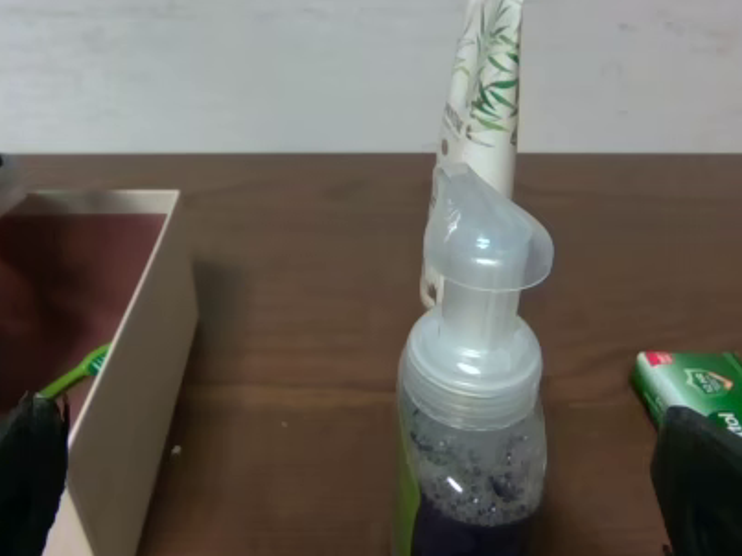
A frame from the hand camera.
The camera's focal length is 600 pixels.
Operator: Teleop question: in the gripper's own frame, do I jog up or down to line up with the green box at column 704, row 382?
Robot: Shift down.
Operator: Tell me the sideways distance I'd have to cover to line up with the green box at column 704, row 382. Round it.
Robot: For the green box at column 704, row 382: 17 centimeters right.
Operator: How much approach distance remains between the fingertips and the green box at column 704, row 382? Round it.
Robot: About 17 centimeters, forward only.
